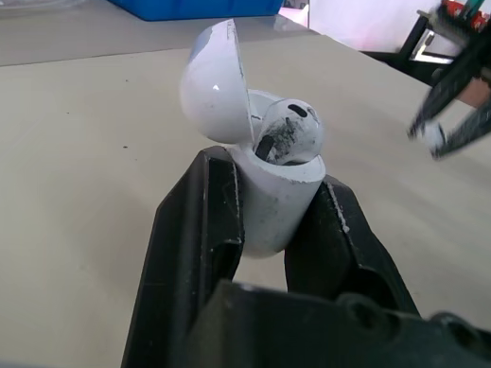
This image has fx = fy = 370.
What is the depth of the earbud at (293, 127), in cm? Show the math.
Physical span ≈ 1.4 cm
Edge pixels: (282, 164), (302, 101)
Apparent span = √((302 − 282)² + (164 − 101)²) = 66 px
Depth = focal length × physical span / apparent span = 370 × 1.4 / 66 = 7.8 cm
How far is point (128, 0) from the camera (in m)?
0.412
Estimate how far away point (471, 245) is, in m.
0.242
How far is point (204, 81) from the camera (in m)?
0.068
